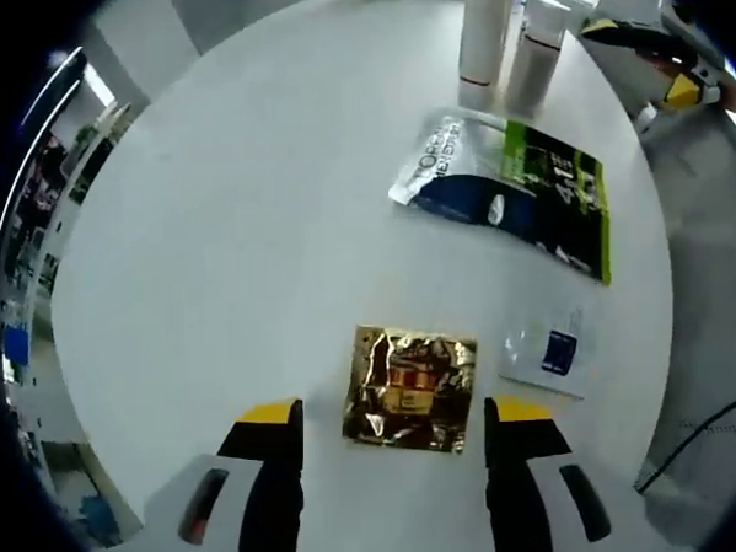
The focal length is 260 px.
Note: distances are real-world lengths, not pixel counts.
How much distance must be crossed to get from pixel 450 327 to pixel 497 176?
10.4 cm

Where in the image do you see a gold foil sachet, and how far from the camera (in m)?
(412, 389), 0.120 m

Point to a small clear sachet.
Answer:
(549, 354)

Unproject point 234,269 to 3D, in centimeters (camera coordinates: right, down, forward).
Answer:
(-9.1, -0.5, 16.0)

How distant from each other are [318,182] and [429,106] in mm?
118

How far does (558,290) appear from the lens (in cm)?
12.3

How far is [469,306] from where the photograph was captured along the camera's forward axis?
12.9 cm

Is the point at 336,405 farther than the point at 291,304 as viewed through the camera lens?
No

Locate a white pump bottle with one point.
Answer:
(536, 52)

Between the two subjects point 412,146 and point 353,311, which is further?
point 412,146

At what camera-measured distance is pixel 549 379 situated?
10.8cm

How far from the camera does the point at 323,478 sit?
4.33 inches

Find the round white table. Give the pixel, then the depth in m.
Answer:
(238,221), 0.173 m

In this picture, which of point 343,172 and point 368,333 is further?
point 343,172

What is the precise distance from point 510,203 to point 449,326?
0.09 m

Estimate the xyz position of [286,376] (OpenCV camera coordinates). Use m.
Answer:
(-0.046, 0.055, 0.132)

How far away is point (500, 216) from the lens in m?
0.14

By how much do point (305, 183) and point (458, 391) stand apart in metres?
0.16

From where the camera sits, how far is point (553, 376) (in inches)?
4.26

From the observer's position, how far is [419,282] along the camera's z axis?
0.14 metres

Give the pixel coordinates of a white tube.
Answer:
(481, 39)

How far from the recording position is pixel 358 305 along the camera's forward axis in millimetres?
139
